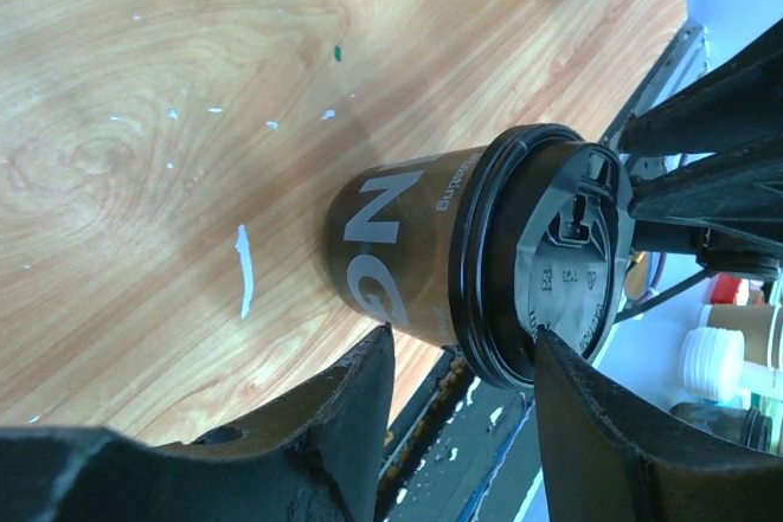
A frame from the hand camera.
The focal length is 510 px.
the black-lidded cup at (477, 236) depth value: 6in
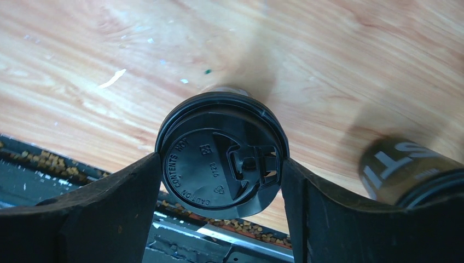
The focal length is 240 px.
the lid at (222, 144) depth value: 5in
